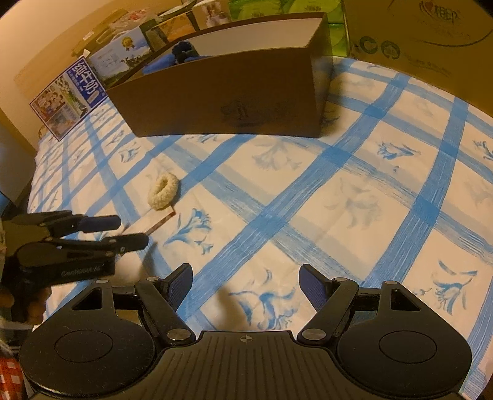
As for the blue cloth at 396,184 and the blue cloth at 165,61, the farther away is the blue cloth at 165,61.
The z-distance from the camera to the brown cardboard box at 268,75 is 21 cm.
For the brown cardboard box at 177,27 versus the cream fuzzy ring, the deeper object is the brown cardboard box.
